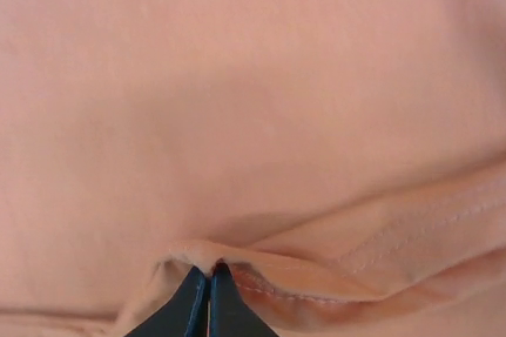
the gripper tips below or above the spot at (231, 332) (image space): Above.
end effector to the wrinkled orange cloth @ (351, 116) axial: 5 cm.
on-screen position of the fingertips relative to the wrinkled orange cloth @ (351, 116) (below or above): Below.
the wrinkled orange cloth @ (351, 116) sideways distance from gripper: 5 cm to the right.
